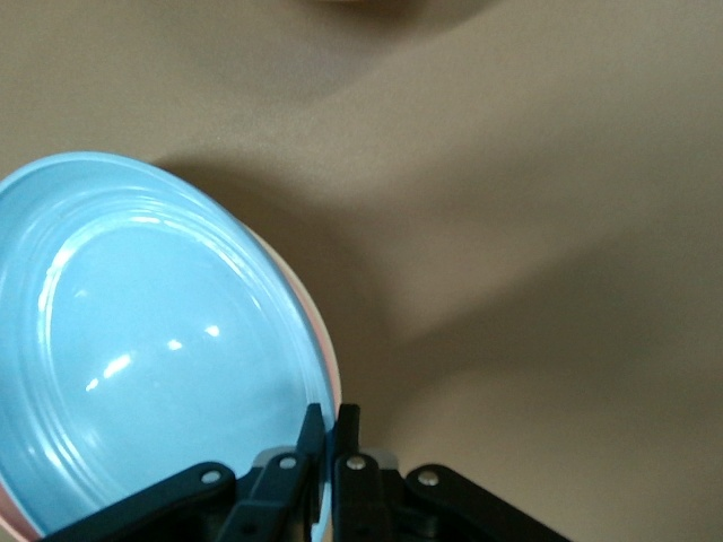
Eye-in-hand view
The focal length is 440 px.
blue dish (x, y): column 148, row 350
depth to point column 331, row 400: 151 mm
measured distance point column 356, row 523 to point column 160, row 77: 207 mm
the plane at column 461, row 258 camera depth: can't see any plane
